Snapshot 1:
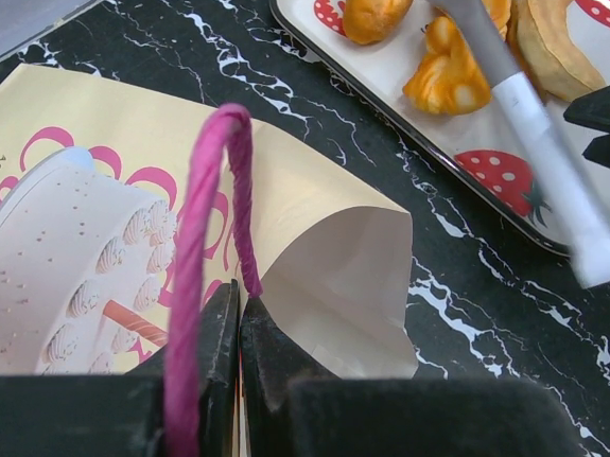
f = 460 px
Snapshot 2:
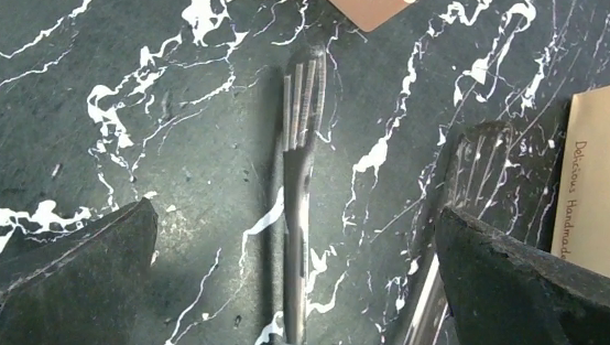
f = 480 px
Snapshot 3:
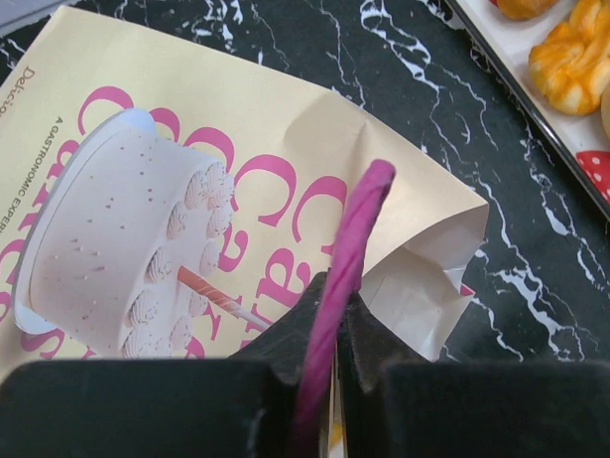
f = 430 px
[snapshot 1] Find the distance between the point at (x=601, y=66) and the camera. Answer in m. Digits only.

0.445

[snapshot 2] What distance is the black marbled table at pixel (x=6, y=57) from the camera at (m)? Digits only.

0.202

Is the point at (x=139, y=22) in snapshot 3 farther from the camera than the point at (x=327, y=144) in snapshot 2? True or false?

true

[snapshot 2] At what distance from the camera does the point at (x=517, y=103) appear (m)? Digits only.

0.336

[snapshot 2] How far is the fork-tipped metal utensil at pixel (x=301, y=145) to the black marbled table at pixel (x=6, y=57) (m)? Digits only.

0.144

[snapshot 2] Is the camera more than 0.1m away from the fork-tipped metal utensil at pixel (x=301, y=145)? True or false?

true

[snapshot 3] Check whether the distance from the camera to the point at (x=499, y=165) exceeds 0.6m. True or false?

false

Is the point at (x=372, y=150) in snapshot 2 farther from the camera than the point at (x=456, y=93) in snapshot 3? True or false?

false

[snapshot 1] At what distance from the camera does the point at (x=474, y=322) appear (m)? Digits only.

0.353

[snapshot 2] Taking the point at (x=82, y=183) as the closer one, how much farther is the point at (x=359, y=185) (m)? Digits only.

0.061

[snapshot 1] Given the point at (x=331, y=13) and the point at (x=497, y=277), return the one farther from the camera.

point at (x=331, y=13)

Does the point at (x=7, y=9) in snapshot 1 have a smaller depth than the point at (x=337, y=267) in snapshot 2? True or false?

false

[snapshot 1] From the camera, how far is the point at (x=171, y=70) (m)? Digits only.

0.396

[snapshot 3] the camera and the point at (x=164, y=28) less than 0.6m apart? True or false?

true

